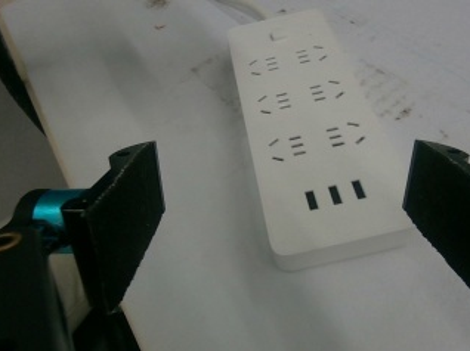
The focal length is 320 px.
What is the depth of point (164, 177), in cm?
24.8
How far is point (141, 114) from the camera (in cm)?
28.9
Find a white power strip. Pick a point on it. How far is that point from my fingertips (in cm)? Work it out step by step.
Where the fingertips would meet: at (283, 195), depth ~ 11.2 cm
White power strip: at (331, 173), depth ~ 19.5 cm
Forward = object depth - fingertip depth = 19.5 - 11.2 = 8.3 cm
Right of the fingertips ~ 3.6 cm
Down from the fingertips ~ -0.9 cm
Distance = sqrt(forward**2 + right**2 + down**2) = sqrt(8.3**2 + 3.6**2 + (-0.9)**2) = 9.1 cm
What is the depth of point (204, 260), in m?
0.209
